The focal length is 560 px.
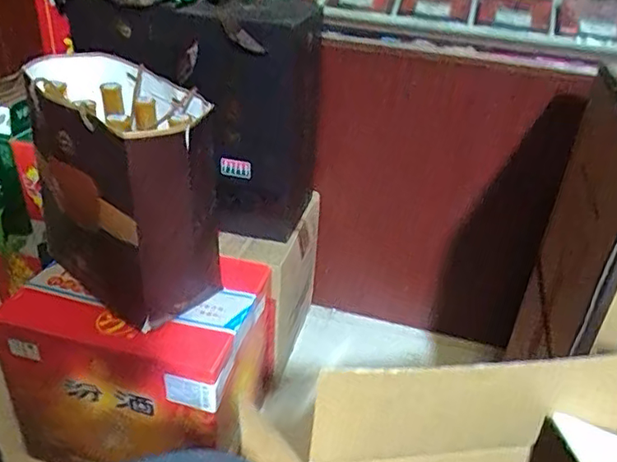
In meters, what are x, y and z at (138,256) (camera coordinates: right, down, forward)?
(-0.204, 0.030, 0.671)

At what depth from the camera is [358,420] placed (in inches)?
22.16

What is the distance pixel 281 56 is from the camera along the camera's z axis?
0.788m

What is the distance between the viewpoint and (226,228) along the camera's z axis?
0.936m

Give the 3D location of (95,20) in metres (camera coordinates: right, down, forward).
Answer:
(-0.293, -0.288, 0.768)

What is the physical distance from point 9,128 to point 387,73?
640mm

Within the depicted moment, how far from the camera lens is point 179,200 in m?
0.640

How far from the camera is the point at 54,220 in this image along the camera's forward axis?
0.775 m

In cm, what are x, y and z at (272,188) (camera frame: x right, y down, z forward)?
(-5.7, -6.8, 89.3)

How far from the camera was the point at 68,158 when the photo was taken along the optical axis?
67.8cm

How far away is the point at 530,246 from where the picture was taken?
3.727 feet

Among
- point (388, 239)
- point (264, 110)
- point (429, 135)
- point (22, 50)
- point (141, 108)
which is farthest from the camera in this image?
point (388, 239)

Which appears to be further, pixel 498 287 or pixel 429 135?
pixel 498 287

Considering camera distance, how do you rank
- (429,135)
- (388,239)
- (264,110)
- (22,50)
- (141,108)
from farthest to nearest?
(388,239), (22,50), (429,135), (264,110), (141,108)

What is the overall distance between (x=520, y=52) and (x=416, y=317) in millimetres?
740

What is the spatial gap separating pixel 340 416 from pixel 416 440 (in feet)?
0.308

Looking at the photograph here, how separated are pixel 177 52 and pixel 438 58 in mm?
384

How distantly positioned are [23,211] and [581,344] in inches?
35.64

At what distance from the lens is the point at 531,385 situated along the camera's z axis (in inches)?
22.18

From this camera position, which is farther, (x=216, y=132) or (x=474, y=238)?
(x=474, y=238)

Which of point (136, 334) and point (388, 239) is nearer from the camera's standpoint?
point (136, 334)

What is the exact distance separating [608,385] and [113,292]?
2.004 feet

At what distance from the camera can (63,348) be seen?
0.734m
